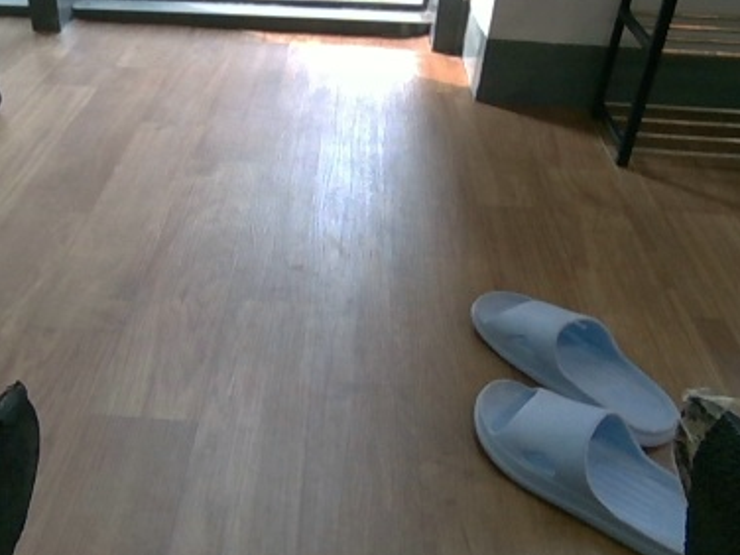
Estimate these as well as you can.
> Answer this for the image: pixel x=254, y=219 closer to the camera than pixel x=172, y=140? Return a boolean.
True
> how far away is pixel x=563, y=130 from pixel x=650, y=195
206mm
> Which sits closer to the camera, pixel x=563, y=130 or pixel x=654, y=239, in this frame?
Pixel x=654, y=239
